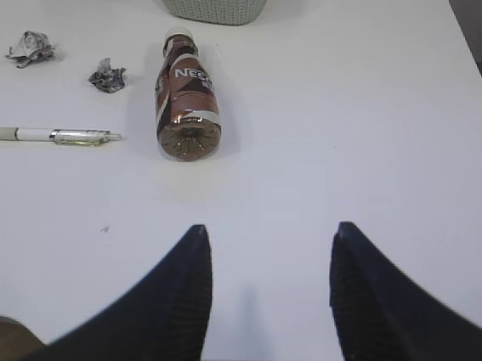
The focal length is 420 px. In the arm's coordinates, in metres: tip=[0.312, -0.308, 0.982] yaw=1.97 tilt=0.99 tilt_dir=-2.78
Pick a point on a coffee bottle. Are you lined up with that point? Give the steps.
Coffee bottle: at (188, 112)
Going straight down, the gripper lands at: (247, 342)
Error right in the image: about -0.055 m
Error up in the image: about 0.177 m
Image right, in the arm's axes = (cos(yaw), sin(yaw)) = (cos(1.97), sin(1.97)) = (-0.389, 0.921)
Image up, in the arm's axes = (-sin(yaw), cos(yaw)) = (-0.921, -0.389)
Move = error right * image right + error up * image up = -0.055 * (-0.389, 0.921) + 0.177 * (-0.921, -0.389) = (-0.142, -0.120) m
Target = tip + move = (0.312, -0.308) + (-0.142, -0.120) = (0.170, -0.428) m
Length of the move = sqrt((-0.142)^2 + (-0.120)^2) = 0.186 m
Lined up (within 0.02 m)? 0.186 >= 0.02, so no
